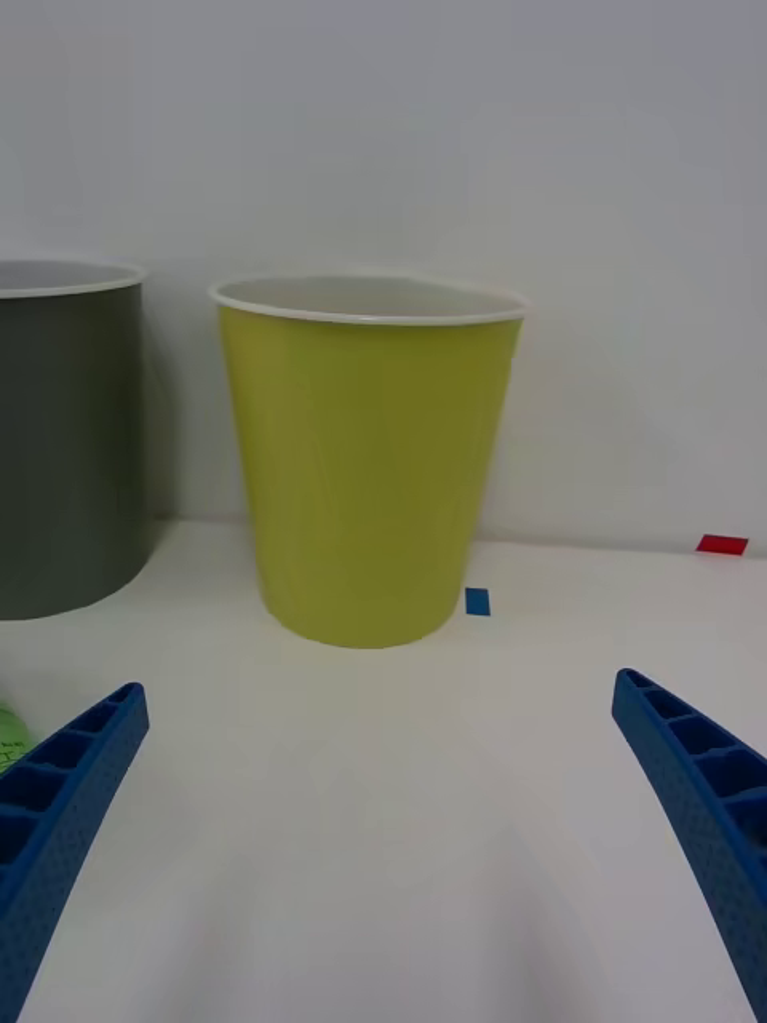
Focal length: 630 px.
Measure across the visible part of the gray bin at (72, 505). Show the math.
Real span ≈ 26.8 cm
Edge pixels: (74, 262), (74, 608)
Span in pixels = 608 - 262 = 346 px
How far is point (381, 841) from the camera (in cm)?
31.2
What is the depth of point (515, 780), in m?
0.350
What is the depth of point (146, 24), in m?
0.425
